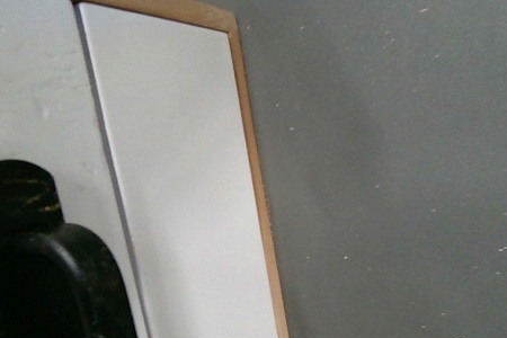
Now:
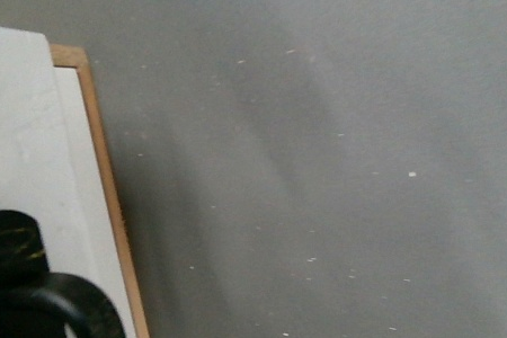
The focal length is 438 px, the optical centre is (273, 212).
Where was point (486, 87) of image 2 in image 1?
out of view
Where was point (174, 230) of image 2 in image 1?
[325, 214]
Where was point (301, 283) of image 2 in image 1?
[484, 279]
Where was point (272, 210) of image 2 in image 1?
[451, 189]
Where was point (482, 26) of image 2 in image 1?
out of view
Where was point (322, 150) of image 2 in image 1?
out of view
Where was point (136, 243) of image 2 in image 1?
[280, 229]
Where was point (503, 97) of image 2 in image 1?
out of view
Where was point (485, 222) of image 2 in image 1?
out of view
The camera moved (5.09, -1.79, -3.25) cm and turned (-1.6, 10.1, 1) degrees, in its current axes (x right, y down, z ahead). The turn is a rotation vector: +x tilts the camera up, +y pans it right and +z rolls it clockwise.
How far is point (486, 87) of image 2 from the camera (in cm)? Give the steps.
Match in image 1: out of view, so can't triangulate
Estimated depth ≈ 21.6 cm
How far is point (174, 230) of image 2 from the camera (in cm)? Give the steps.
Match in image 1: (325, 214)
Lens distortion: small
Without the rotation = (325, 214) rotated by (1.6, -10.1, -1) degrees = (247, 202)
Disparity in x = 247 - 174 = 73 px
Pixels from centre = 247 - 273 = -26 px
Depth = (focal length · move right - pixels from centre · move ahead) / disparity = (438 · 5.09 - (-26) · (-3.25)) / 73 = (2229.42 - 84.5) / 73 = 2144.92 / 73 = 29.4 cm
